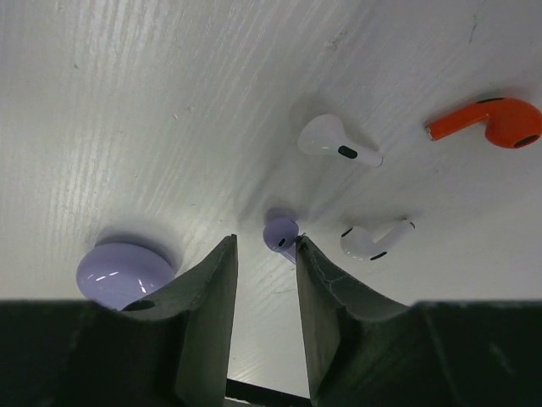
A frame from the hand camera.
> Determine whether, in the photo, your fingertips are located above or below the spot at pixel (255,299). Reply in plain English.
The fingertips appear above the spot at pixel (255,299) in the photo.
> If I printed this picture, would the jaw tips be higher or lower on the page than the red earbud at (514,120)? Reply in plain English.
The jaw tips are lower in the picture.
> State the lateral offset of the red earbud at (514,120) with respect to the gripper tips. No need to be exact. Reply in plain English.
Something like 8 centimeters right.
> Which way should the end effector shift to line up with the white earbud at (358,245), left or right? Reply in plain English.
It's right for the white earbud at (358,245).
